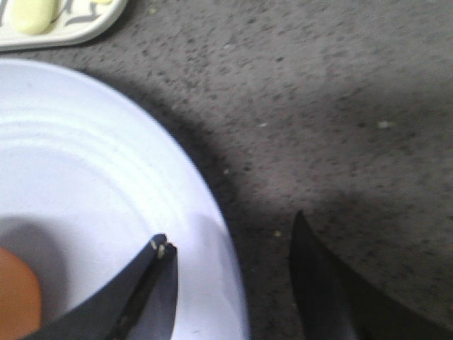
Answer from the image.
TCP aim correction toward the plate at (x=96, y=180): Left by 64 mm; up by 4 mm.
